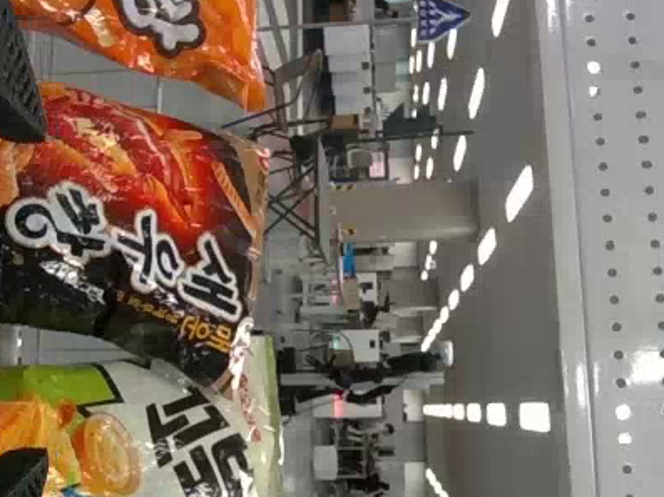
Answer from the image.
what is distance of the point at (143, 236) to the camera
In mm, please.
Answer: 343mm
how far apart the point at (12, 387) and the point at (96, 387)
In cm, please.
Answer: 4.2cm
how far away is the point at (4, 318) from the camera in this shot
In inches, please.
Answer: 12.1in
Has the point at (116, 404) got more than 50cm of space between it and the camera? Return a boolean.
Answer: false
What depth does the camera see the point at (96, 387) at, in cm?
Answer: 33.6cm
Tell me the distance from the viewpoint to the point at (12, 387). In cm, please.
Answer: 30.9cm
